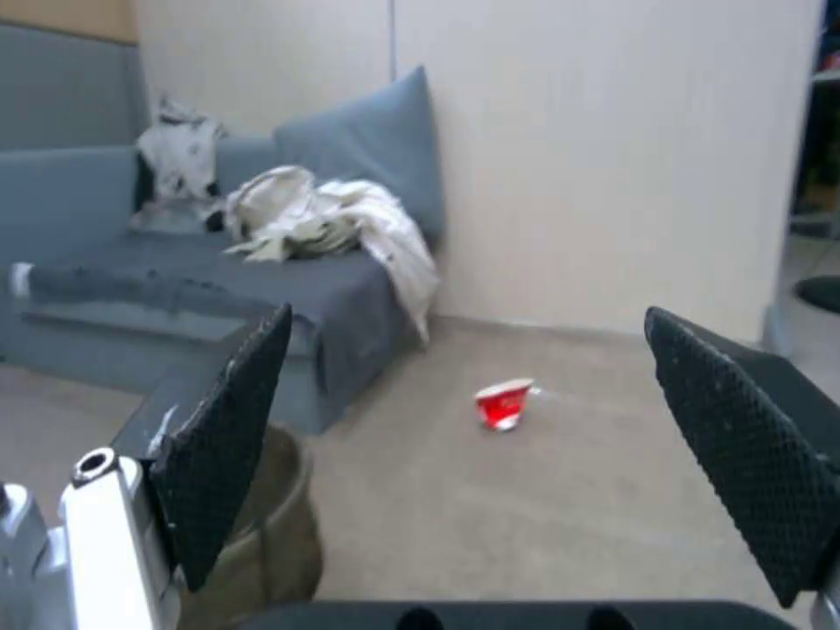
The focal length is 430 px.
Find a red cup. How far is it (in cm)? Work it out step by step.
Pixel: (504, 404)
Edges: (479, 414), (527, 399)
Size in the image = √((527 - 479)² + (414 - 399)²) = 50 px
Actual size ≈ 12.4 cm
Depth = focal length × actual size / size in the image = 430 × 12.4 / 50 = 106.6 cm
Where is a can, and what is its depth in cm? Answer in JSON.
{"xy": [279, 524], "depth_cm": 48.6}
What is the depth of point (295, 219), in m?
1.42
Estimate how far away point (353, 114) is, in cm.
150.8
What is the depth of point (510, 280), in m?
1.61
